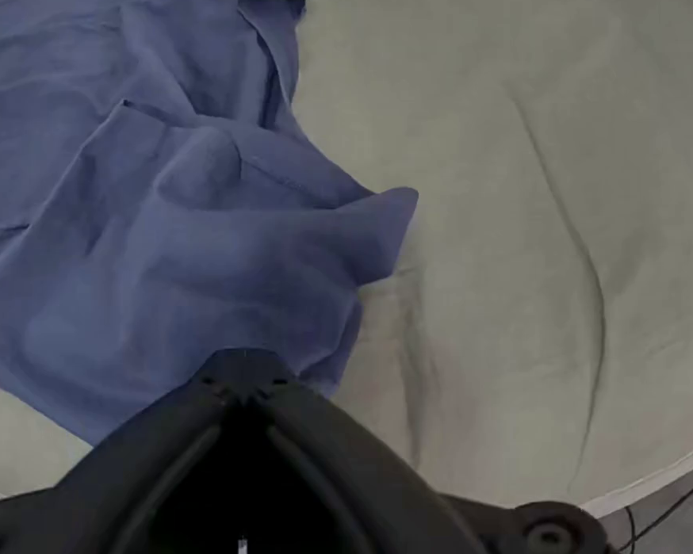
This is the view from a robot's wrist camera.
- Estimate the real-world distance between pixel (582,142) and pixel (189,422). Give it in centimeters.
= 26.7
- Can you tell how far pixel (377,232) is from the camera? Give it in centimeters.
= 18.5
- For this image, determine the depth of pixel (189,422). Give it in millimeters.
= 82
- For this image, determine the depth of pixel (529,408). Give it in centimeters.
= 18.8
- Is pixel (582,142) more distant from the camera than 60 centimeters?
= nope
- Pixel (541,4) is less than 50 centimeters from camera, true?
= yep
